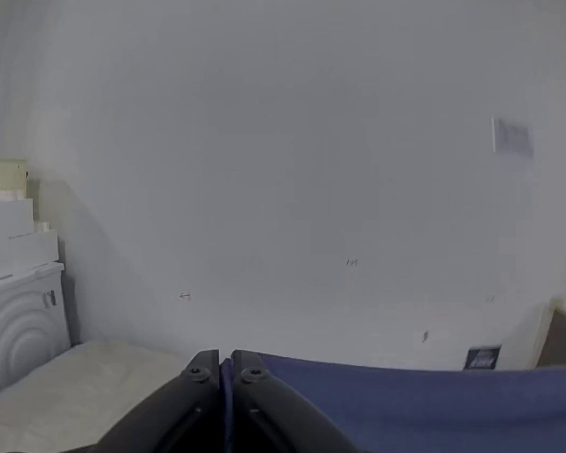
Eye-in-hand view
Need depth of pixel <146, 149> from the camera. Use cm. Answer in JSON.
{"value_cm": 114.0}
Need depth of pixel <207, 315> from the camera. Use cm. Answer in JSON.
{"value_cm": 118.2}
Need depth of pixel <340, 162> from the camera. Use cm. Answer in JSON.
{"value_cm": 106.9}
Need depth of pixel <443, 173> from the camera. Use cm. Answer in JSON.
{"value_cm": 102.9}
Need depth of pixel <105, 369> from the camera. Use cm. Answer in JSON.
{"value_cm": 92.8}
